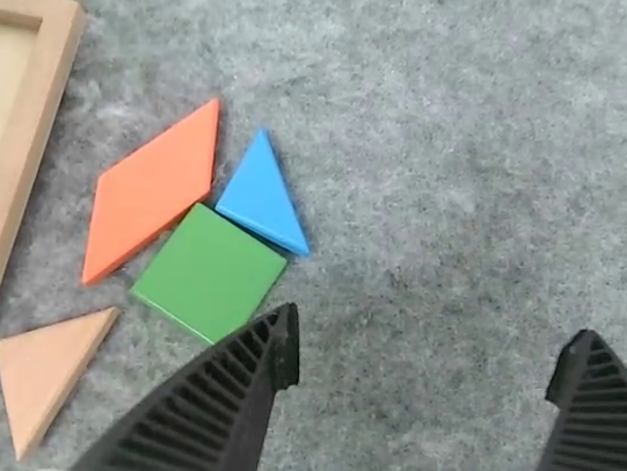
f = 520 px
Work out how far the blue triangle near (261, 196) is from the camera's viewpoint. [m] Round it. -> Roughly 0.18 m.
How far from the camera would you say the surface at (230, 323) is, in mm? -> It's 165 mm away.
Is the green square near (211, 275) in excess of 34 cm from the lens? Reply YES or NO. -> NO.
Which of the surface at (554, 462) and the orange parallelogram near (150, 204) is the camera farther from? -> Looks like the orange parallelogram near (150, 204).
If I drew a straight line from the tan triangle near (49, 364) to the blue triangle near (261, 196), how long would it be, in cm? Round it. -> It's about 8 cm.
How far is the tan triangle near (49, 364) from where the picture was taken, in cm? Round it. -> Somewhere near 16 cm.
